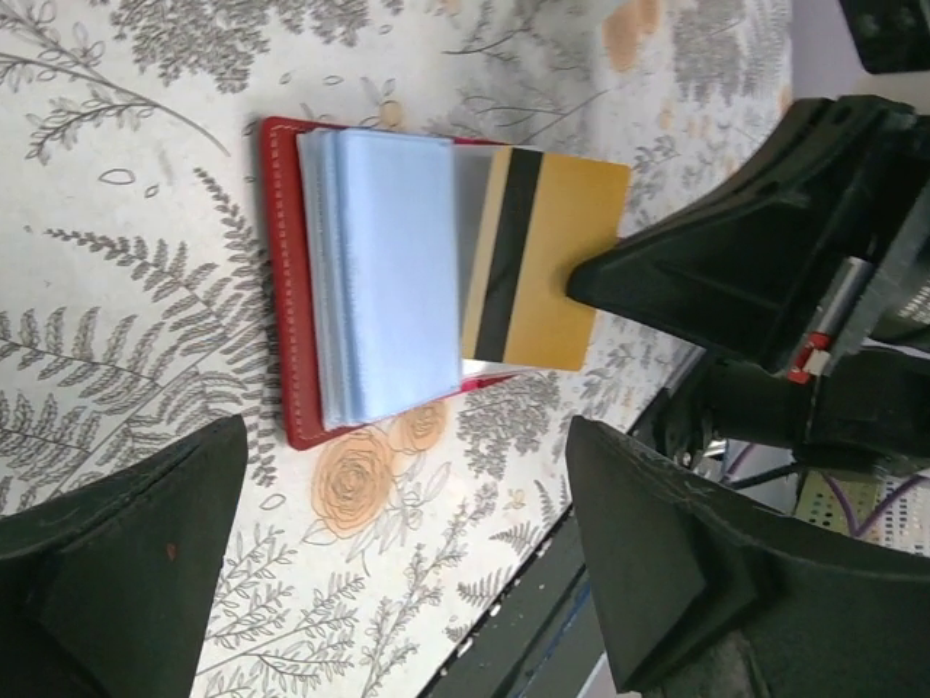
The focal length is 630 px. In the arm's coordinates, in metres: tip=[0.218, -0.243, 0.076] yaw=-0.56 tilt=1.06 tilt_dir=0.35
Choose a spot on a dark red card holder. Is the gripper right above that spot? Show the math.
Dark red card holder: at (281, 130)
Spot straight below the gripper: (249, 398)
Offset right in the image: about 0.008 m
Offset up in the image: about 0.082 m
Image right, in the arm's axes = (cos(yaw), sin(yaw)) = (cos(-0.56), sin(-0.56)) = (0.847, -0.531)
Image up, in the arm's axes = (-sin(yaw), cos(yaw)) = (0.531, 0.847)
Move = offset right * image right + offset up * image up = 0.008 * (0.847, -0.531) + 0.082 * (0.531, 0.847) = (0.050, 0.065) m
Goal = tip + move = (0.218, -0.243) + (0.050, 0.065) = (0.268, -0.178) m
Distance to move = sqrt(0.050^2 + 0.065^2) = 0.082 m
Lined up (within 0.02 m)? 0.082 >= 0.02, so no
